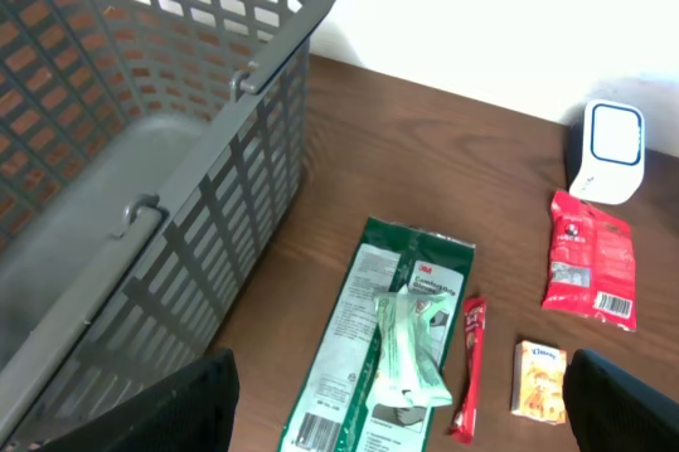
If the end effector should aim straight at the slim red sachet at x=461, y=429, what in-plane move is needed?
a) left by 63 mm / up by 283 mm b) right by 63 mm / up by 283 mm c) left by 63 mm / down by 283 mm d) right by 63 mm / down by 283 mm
d
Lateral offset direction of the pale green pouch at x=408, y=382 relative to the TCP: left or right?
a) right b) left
a
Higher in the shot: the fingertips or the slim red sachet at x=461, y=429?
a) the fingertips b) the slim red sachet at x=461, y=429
a
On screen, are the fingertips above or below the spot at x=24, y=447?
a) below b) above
b
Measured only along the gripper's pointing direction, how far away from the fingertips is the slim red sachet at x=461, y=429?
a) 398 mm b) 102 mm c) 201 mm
c
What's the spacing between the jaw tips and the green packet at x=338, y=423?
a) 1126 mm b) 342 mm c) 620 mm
b
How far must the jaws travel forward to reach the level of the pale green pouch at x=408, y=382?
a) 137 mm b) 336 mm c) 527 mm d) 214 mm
d
